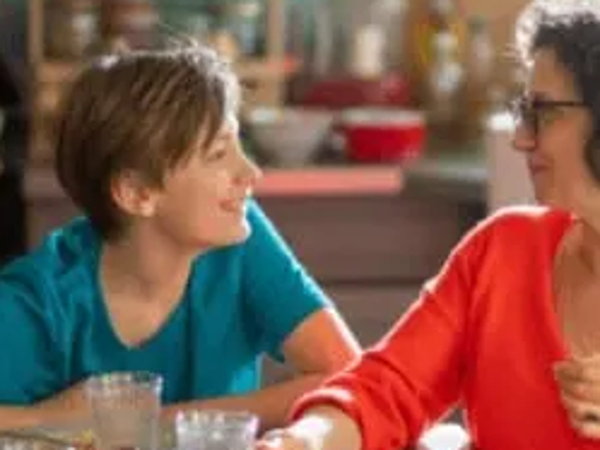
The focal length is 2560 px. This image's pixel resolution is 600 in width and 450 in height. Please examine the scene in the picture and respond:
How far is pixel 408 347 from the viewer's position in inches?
107

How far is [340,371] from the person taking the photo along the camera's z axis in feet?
9.19

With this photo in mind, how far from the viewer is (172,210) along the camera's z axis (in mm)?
2843

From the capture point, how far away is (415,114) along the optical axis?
4451 mm

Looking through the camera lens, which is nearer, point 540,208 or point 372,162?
point 540,208

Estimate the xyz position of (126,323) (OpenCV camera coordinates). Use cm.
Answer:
(-20, 11, 291)

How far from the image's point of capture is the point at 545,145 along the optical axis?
262 cm

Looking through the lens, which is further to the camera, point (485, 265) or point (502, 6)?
point (502, 6)

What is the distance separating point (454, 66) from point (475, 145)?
0.54ft

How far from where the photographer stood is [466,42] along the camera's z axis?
183 inches

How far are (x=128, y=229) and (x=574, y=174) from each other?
56 cm

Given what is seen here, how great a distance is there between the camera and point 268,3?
4580 millimetres

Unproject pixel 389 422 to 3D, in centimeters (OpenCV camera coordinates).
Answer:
(9, 21, 267)

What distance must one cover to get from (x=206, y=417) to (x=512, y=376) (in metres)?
0.40

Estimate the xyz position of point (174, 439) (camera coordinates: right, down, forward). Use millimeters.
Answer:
(-130, 222, 2656)

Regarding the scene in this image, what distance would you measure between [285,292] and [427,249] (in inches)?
48.6

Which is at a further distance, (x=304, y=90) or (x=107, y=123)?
(x=304, y=90)

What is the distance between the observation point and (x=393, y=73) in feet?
15.3

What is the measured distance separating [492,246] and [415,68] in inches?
78.1

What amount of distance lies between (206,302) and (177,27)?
176 centimetres

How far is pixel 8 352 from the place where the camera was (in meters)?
2.87
